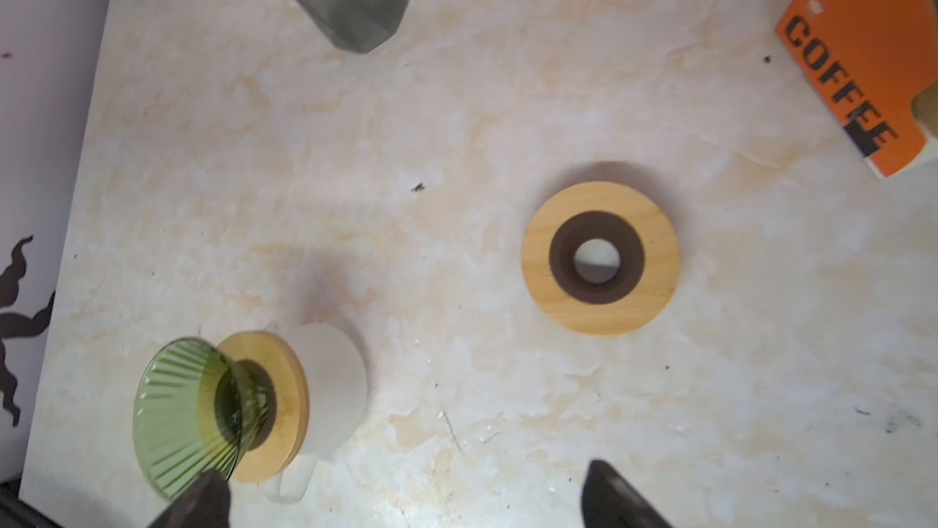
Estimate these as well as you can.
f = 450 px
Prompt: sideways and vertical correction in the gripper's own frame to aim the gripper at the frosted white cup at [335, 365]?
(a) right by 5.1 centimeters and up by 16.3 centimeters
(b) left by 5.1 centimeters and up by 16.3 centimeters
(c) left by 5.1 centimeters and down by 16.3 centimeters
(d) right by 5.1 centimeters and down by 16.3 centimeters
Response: c

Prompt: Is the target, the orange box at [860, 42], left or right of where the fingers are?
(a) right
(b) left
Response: a

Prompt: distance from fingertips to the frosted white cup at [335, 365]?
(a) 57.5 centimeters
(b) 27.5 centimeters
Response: b

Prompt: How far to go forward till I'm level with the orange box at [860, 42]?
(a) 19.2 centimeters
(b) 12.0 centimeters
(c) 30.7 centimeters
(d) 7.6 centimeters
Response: a

